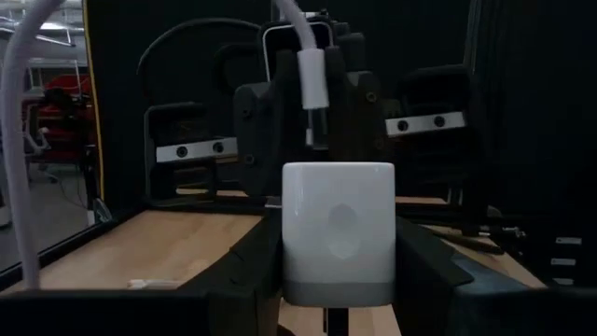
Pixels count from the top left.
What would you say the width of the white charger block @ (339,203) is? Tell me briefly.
31 mm
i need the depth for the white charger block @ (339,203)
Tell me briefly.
I'd estimate 85 mm.
